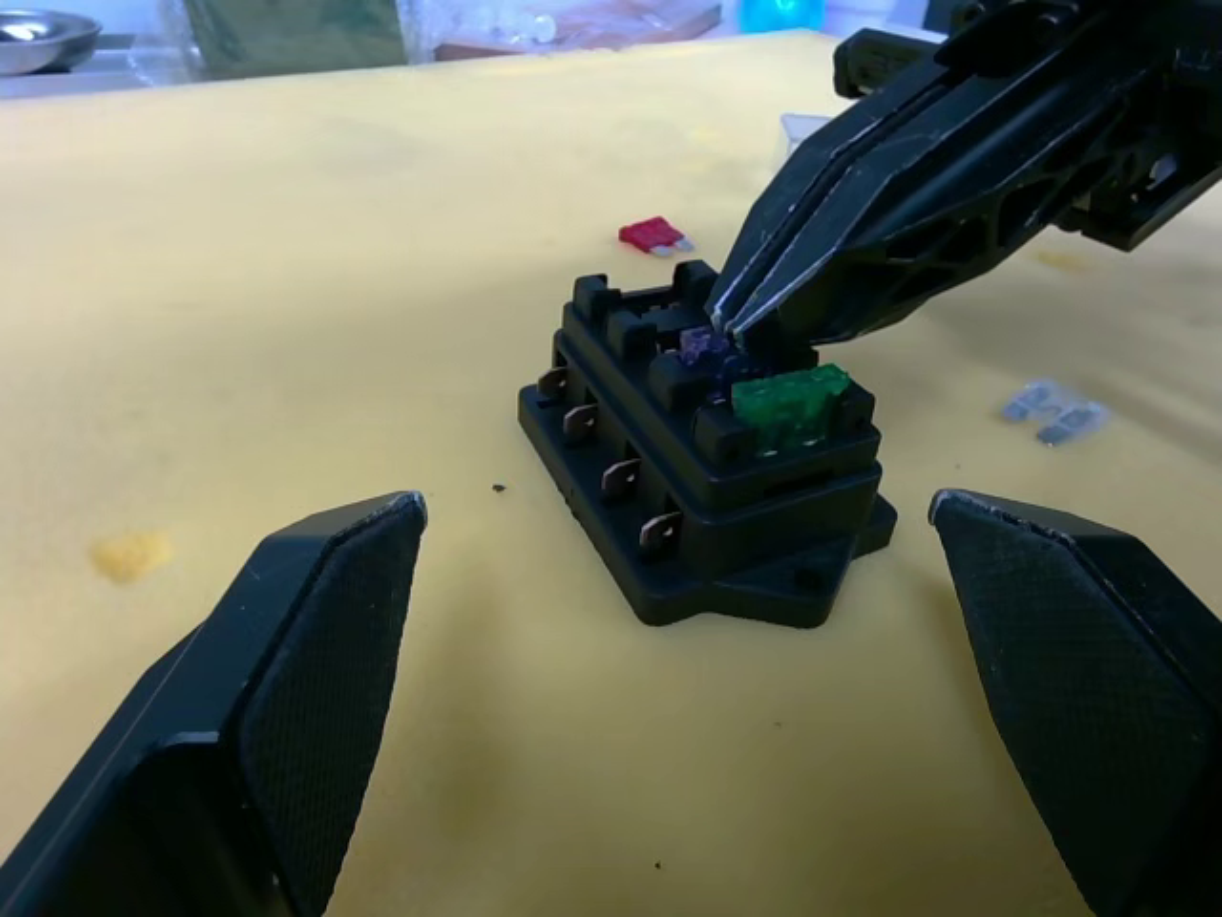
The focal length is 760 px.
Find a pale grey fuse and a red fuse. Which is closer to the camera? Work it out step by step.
Pale grey fuse: at (1053, 405), depth ~ 18.6 cm
Red fuse: at (652, 234), depth ~ 25.2 cm
Compare the depths: 18.6 < 25.2
Closer: pale grey fuse
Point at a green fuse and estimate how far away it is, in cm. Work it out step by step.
Location: (791, 402)
Edges: (739, 419), (832, 400)
Size in the image = sqrt((832 - 739)**2 + (419 - 400)**2) = 95 px
True size ~ 1.6 cm
Depth = focal length * true size / size in the image = 760 * 1.6 / 95 = 12.8 cm
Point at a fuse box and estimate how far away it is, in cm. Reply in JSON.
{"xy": [703, 455], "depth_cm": 12.2}
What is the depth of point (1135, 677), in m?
0.065
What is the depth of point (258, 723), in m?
0.058
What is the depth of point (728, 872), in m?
0.095
